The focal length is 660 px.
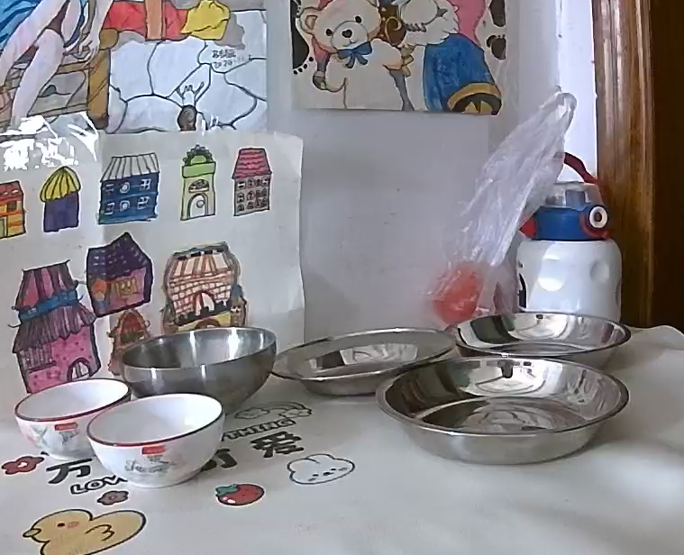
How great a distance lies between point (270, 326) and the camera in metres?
0.647

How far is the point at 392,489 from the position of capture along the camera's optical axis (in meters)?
0.363

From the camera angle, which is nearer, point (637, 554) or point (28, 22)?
point (637, 554)

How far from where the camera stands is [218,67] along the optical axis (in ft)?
1.973

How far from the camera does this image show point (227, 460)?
1.381 feet

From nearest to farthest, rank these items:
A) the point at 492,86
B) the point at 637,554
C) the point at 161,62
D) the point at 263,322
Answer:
1. the point at 637,554
2. the point at 161,62
3. the point at 263,322
4. the point at 492,86

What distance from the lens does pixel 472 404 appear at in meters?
0.463

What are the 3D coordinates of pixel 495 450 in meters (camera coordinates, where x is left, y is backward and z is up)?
(-0.090, -0.378, -0.102)

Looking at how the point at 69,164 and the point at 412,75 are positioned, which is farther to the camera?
the point at 412,75

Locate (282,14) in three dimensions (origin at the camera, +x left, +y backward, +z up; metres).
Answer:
(0.064, -0.622, 0.260)

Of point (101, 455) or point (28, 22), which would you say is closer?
point (101, 455)

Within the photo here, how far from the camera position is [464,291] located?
67.4 centimetres

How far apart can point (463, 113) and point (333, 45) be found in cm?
17.1

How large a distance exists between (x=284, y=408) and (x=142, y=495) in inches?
6.24

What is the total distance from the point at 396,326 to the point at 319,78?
27.3 cm

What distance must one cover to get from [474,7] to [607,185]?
25.7 cm

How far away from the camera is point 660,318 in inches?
27.81

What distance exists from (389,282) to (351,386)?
0.688 ft

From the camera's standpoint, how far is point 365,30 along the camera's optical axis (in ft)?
2.174

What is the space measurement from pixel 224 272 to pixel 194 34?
0.751 ft

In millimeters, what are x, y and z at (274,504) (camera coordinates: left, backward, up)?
(40, -355, -125)

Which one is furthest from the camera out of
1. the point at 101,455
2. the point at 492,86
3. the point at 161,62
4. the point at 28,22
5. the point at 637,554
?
the point at 492,86

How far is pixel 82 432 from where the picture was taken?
16.58 inches
